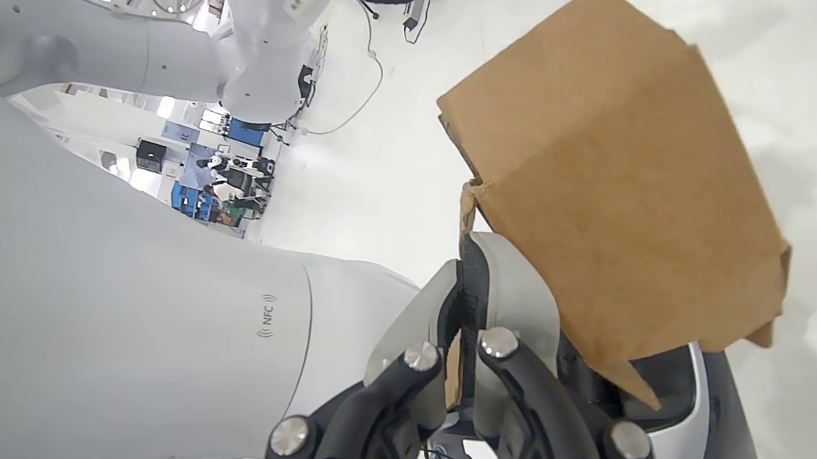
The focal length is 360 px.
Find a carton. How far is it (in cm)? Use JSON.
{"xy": [618, 178], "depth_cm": 11.5}
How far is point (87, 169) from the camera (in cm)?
23.9
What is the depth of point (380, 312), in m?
0.362
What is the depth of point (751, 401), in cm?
22.6
